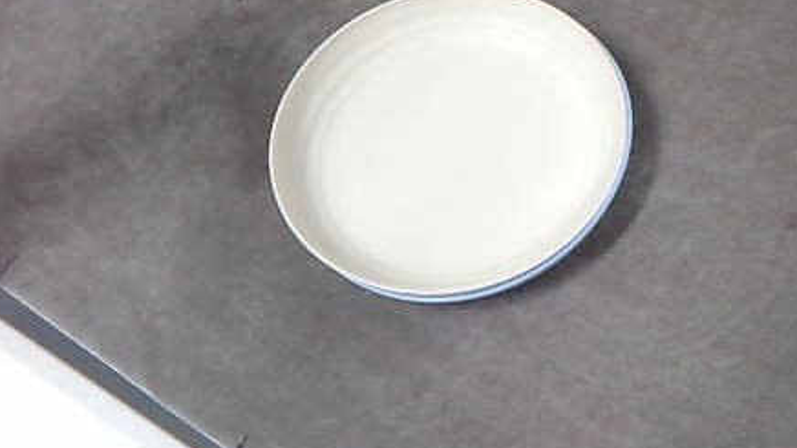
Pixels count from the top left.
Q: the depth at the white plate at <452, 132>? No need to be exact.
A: About 49 centimeters.
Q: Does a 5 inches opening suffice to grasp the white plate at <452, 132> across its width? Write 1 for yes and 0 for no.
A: 0
